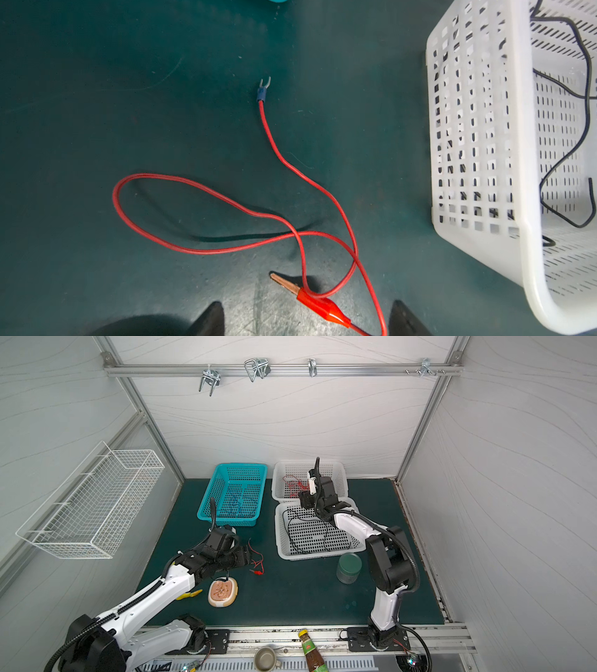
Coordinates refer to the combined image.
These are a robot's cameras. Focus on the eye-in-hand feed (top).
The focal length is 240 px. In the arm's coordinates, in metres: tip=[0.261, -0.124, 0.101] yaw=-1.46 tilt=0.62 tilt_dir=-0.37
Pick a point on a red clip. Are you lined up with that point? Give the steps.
Red clip: pixel (322, 305)
Going straight down, the gripper lands at: (263, 263)
Offset right in the image ≈ 0.042 m
Offset up in the image ≈ -0.028 m
Image right, in the arm's axes = (cos(yaw), sin(yaw)) = (cos(-1.46), sin(-1.46)) = (0.111, -0.994)
Image up, in the arm's axes = (-sin(yaw), cos(yaw)) = (0.994, 0.111)
Move = offset right × image right + offset up × image up = 0.042 × (0.111, -0.994) + (-0.028) × (0.994, 0.111) = (-0.023, -0.045) m
Target = tip + move = (0.261, -0.124) + (-0.023, -0.045) = (0.238, -0.169) m
Distance to move = √((-0.023)² + (-0.045)²) = 0.051 m
Lined up (within 0.02 m)? 0.051 ≥ 0.02, so no
